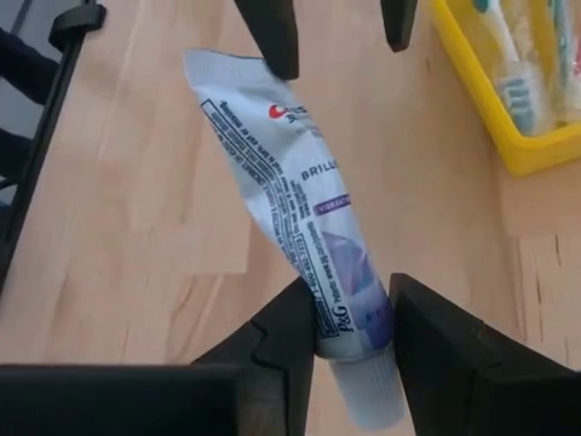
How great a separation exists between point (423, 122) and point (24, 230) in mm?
300

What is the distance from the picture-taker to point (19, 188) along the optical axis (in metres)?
0.332

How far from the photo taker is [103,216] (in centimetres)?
28.9

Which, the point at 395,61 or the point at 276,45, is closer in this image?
the point at 276,45

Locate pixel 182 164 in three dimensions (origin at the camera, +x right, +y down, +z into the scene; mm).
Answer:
(-74, -37, 278)

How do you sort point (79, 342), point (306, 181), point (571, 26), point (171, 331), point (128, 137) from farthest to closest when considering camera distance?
point (128, 137) > point (79, 342) > point (171, 331) > point (571, 26) > point (306, 181)

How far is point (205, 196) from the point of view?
0.260 m

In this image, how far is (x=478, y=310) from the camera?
0.175 m

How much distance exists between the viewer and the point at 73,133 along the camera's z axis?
0.336 meters

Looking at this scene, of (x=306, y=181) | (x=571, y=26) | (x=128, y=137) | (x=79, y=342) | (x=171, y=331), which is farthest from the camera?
(x=128, y=137)

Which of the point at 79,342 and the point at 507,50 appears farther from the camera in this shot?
the point at 79,342

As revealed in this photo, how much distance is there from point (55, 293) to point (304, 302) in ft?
0.839

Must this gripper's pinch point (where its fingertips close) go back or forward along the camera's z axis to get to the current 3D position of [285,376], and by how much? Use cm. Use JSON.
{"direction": "back", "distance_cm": 4.8}

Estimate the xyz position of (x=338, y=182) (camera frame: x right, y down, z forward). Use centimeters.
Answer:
(1.2, -0.9, 9.5)

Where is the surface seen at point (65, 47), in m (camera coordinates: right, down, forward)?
(-0.209, -0.160, 0.386)

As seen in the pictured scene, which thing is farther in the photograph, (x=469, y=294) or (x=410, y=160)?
(x=410, y=160)

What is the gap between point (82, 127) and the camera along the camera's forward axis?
1.096 ft

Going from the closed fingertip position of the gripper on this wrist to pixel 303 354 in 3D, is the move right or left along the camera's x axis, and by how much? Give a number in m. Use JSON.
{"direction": "left", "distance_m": 0.017}

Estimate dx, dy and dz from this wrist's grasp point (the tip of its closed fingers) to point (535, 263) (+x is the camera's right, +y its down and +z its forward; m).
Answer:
(0.094, 0.002, 0.065)

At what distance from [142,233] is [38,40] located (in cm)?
27.8

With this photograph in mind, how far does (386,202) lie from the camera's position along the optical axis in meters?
0.211

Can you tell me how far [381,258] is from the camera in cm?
20.2

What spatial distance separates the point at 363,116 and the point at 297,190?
0.157 metres

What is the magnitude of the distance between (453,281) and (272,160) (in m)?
0.128

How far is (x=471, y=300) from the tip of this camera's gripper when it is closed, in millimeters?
98

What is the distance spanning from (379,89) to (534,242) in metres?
0.126

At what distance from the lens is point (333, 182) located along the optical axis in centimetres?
9.5
